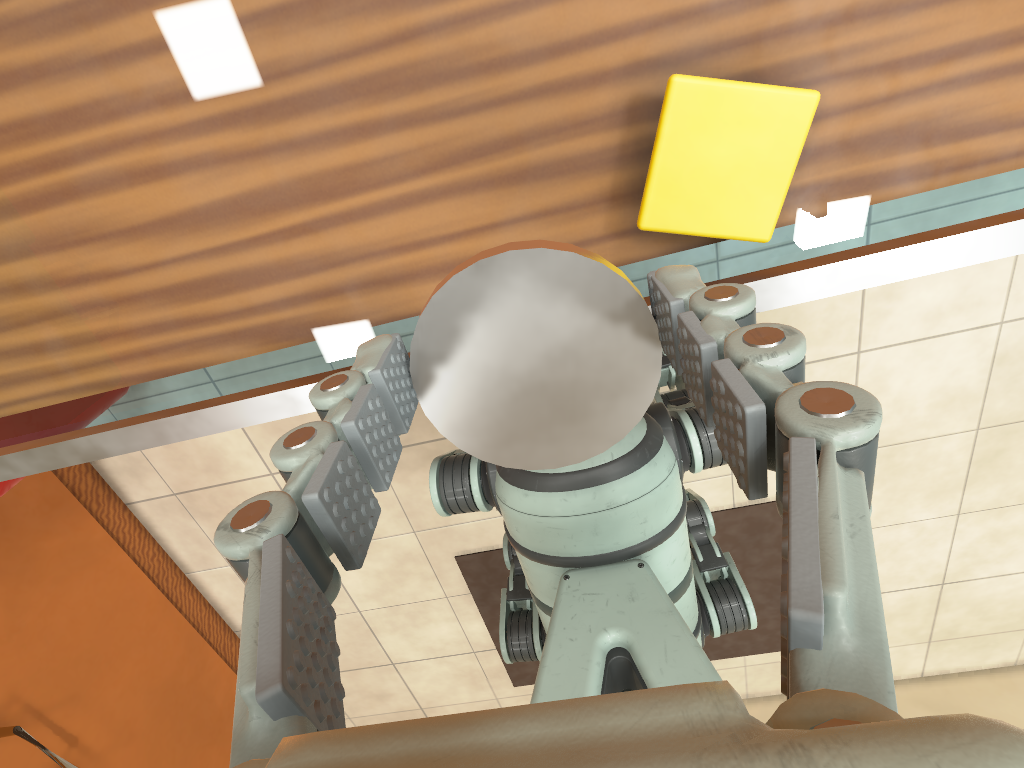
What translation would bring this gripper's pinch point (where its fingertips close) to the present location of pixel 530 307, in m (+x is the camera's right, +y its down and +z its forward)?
(0.001, -0.014, 0.000)

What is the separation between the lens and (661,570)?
28.76 inches

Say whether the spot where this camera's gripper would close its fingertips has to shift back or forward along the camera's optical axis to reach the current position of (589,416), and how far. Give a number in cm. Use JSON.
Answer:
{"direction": "forward", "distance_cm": 1.9}

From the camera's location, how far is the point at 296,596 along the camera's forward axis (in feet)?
0.286

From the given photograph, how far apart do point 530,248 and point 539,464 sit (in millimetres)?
73

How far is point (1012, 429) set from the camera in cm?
141.4

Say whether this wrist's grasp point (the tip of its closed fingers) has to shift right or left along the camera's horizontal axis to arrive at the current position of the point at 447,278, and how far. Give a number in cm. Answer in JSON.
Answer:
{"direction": "left", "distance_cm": 2.3}

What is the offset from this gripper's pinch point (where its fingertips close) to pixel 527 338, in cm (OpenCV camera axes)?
(0.0, -0.6, 0.5)

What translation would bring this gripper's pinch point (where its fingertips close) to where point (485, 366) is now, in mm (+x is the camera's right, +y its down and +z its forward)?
(-13, 2, 10)

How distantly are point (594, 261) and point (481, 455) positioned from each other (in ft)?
0.242

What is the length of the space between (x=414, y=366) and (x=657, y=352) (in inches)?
2.85

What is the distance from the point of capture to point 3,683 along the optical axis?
3.875 ft

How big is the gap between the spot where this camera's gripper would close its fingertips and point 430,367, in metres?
0.031

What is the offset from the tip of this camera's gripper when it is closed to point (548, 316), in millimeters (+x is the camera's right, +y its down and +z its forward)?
(6, -12, 2)

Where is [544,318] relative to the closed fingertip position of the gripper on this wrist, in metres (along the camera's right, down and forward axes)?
(0.005, -0.012, 0.002)

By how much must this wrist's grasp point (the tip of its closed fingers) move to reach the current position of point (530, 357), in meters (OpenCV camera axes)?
(0.001, -0.001, 0.008)

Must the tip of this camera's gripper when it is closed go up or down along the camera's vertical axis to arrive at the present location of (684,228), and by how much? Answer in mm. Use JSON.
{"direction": "up", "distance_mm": 95}

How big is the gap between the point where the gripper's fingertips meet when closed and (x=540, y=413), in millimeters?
25

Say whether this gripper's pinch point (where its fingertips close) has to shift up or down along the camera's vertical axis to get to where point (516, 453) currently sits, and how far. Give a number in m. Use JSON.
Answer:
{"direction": "down", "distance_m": 0.030}

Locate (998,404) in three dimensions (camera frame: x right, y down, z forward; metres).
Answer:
(1.261, 0.053, 1.375)
